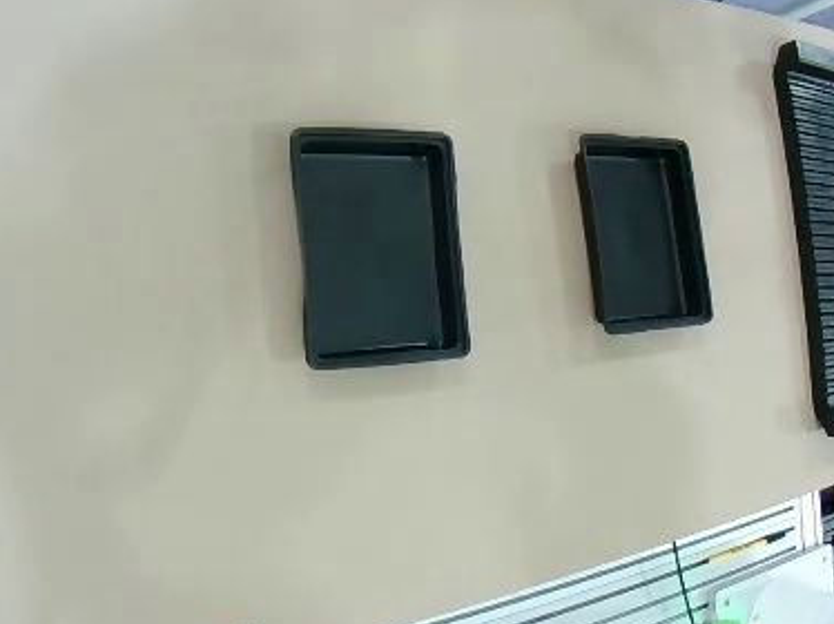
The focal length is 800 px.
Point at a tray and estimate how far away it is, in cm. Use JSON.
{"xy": [377, 223], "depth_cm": 65.3}
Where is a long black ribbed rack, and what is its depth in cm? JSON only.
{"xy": [823, 90], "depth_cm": 90.6}
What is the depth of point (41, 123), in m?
0.522
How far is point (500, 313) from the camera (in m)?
0.708
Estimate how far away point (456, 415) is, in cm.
68.7
